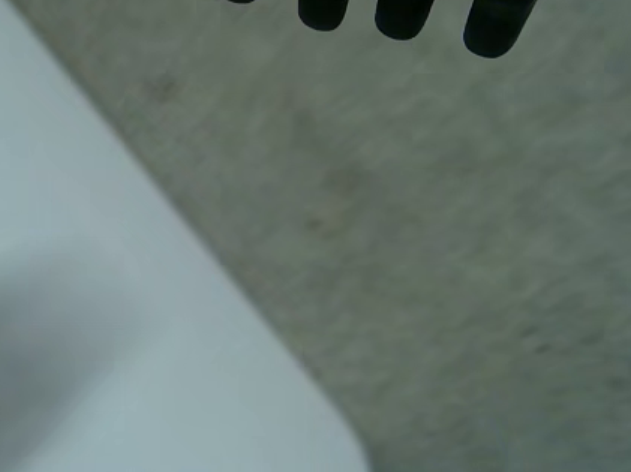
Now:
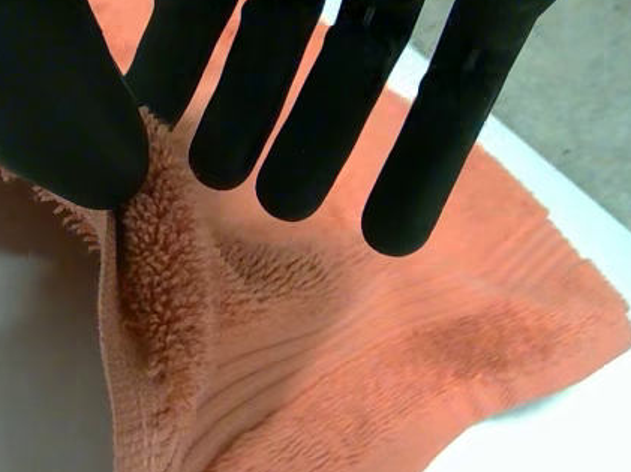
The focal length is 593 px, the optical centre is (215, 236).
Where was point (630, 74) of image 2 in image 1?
[294, 203]
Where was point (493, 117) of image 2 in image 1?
[180, 217]
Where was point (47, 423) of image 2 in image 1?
out of view
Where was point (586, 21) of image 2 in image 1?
[265, 147]
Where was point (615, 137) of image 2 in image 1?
[278, 256]
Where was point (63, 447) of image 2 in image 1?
out of view
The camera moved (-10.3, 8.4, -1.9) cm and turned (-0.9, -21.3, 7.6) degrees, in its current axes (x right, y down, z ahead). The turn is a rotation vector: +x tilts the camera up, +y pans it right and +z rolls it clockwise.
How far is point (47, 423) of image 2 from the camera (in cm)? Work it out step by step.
Same point in image 1: out of view, so can't triangulate
Depth ≈ 14.8 cm
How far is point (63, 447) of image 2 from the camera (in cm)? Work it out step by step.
Same point in image 1: out of view, so can't triangulate
Depth ≈ 14.6 cm
